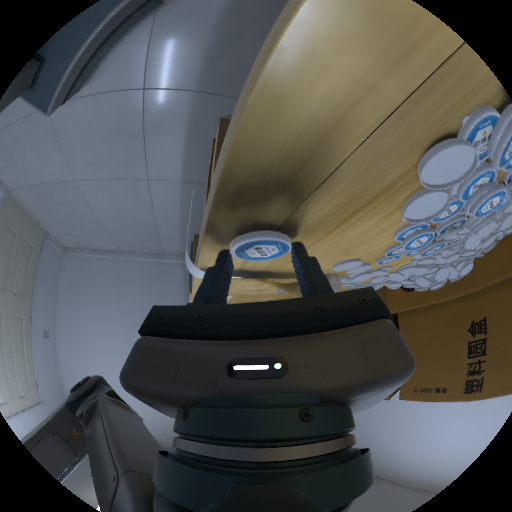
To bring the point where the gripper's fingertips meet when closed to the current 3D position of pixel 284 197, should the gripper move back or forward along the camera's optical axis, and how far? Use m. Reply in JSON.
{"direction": "back", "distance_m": 0.051}

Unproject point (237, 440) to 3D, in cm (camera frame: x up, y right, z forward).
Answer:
(-4.0, -0.4, 2.4)

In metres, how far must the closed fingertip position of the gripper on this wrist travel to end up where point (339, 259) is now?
0.15

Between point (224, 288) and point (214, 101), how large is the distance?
82.4cm

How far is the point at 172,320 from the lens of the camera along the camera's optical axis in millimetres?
71

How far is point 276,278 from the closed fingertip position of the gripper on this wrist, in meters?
0.18

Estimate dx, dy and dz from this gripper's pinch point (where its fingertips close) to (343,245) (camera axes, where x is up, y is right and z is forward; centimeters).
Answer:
(1.2, 10.1, 3.8)

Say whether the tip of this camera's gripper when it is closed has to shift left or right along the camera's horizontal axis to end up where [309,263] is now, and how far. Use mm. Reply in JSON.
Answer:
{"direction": "right", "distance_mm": 32}

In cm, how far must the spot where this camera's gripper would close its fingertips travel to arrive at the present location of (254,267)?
9.6

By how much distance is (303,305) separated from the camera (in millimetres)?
71

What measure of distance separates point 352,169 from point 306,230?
78mm

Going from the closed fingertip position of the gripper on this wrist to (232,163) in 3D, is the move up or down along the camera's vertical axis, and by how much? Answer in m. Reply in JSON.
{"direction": "up", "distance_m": 0.046}

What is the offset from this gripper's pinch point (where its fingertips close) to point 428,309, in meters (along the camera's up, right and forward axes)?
(-0.210, 0.670, 0.290)

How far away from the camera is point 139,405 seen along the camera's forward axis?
128.0 cm

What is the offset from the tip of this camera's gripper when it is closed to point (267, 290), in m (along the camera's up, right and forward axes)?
(-0.092, 0.025, 0.306)

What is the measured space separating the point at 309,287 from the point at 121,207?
5.089 ft

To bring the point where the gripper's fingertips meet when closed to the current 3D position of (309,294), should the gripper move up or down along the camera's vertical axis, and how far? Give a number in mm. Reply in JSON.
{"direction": "down", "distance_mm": 22}

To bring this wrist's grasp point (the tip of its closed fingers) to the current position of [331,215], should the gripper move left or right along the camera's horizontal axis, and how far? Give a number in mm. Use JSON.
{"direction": "right", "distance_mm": 57}

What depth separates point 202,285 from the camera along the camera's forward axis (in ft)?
0.38

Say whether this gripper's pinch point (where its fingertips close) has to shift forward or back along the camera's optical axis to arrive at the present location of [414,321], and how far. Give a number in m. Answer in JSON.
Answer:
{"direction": "forward", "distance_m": 0.341}
